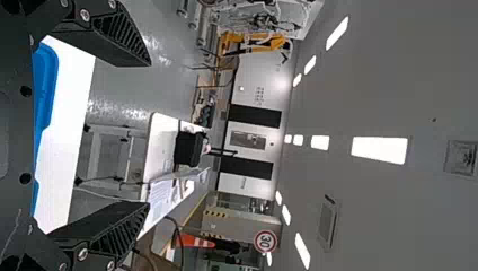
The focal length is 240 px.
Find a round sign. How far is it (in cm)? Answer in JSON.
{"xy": [266, 237], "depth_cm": 505.2}
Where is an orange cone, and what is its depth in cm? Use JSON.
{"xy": [192, 242], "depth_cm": 472.4}
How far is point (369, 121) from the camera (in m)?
3.23
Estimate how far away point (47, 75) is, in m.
0.36
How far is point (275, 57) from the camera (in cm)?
803.2
